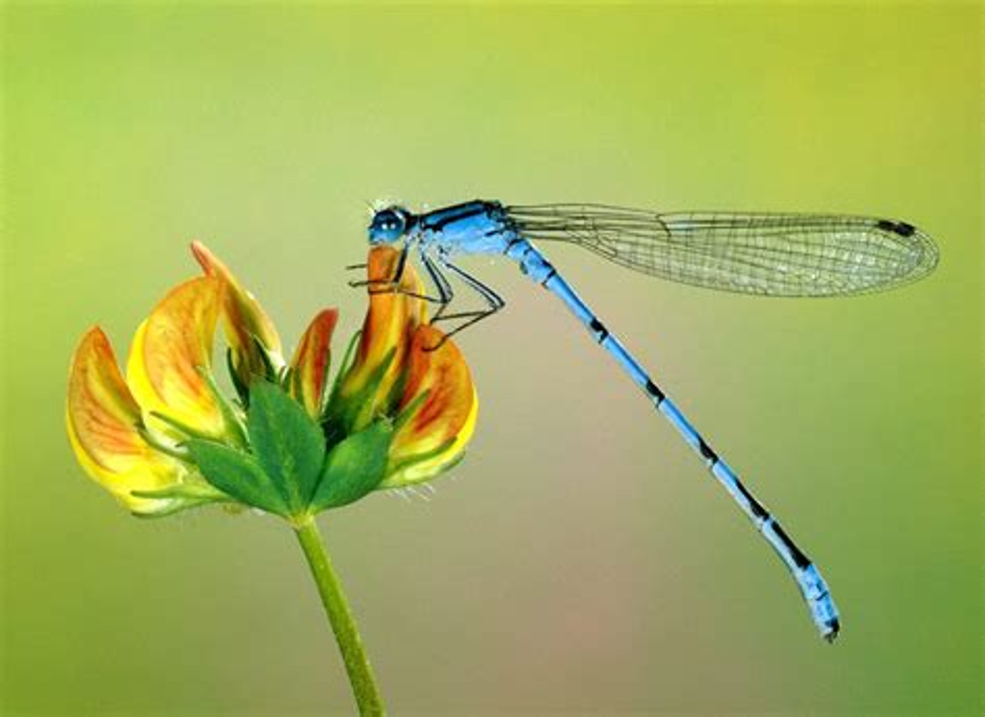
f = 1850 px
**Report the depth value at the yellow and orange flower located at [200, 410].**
Around 8.6 centimeters

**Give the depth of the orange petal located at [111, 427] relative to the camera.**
Around 8.8 centimeters

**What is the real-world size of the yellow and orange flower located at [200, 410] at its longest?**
Around 1.9 centimeters

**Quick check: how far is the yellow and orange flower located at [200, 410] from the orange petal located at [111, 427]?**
Around 0.5 centimeters

